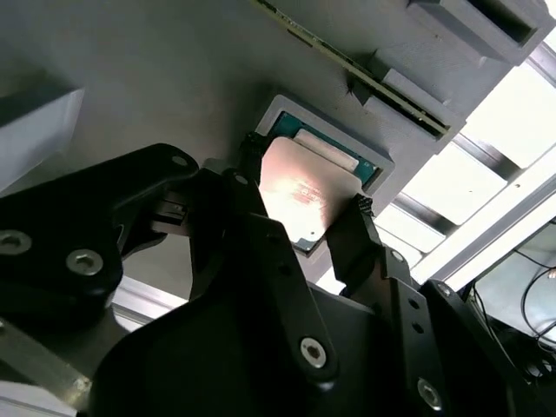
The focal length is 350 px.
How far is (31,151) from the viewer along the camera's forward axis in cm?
12.7

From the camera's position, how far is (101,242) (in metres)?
0.069

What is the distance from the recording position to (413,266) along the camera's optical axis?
0.648 feet

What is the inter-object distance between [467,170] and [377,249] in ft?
0.249

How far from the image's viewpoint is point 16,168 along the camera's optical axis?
0.122 metres

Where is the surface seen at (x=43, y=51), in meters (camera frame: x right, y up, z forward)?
(-0.090, 0.060, 0.131)

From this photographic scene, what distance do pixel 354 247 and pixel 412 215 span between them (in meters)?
0.062

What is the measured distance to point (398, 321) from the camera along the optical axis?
83 millimetres

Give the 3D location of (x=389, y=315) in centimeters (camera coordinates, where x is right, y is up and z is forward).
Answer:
(2.9, -2.8, 8.7)

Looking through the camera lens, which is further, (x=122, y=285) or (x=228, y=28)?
(x=122, y=285)

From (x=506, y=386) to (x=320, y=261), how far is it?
0.361ft

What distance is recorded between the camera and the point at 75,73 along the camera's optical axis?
0.445ft

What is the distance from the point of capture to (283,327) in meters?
0.064

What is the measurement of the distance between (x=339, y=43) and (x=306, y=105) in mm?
25

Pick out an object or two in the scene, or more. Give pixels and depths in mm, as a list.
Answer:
- cpu [300,192]: 143 mm

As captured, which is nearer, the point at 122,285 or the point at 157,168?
the point at 157,168

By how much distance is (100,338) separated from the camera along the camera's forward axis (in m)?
0.061

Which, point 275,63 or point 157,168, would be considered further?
point 275,63
